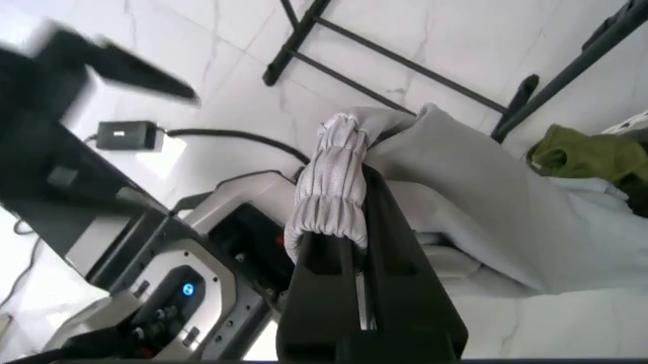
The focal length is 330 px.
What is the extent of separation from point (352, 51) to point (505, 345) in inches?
38.99

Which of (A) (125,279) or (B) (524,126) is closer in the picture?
(A) (125,279)

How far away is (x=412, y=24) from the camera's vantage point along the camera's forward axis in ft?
3.51

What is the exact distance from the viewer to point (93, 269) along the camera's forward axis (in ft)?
1.61

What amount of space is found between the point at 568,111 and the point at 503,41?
0.932 feet

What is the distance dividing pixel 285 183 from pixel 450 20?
77.0 centimetres

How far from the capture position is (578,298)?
85.7 centimetres

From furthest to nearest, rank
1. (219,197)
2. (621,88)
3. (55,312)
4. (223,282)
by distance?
1. (55,312)
2. (621,88)
3. (219,197)
4. (223,282)

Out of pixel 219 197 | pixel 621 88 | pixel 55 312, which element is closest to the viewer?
pixel 219 197

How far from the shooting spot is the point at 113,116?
1244mm

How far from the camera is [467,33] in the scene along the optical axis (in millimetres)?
1032

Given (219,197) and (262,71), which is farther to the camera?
(262,71)

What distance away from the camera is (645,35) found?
932mm

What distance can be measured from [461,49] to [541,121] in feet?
1.07

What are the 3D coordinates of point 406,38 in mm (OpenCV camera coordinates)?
(279, -475, 1068)

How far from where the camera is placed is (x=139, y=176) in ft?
3.87

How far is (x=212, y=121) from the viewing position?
3.806 ft

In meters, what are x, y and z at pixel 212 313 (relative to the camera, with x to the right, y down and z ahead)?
(-0.154, 0.184, 0.463)

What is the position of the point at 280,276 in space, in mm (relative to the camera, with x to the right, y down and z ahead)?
(-95, 219, 776)

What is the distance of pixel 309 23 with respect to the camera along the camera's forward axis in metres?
1.12

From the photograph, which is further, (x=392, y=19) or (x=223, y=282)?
(x=392, y=19)

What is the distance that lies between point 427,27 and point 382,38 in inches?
5.86

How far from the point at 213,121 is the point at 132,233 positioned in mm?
736
